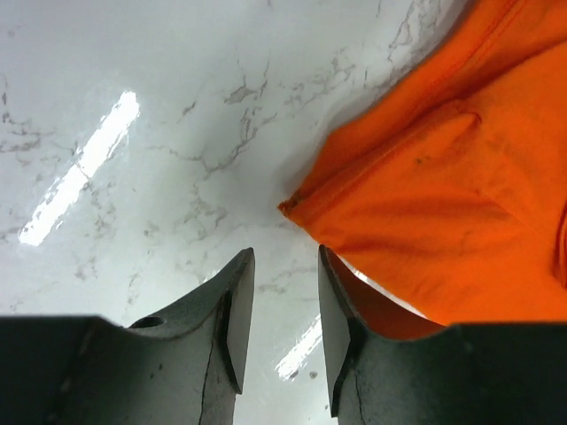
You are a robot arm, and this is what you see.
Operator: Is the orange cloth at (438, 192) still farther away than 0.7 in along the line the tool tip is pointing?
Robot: Yes.
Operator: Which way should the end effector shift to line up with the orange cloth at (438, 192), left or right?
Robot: The answer is right.
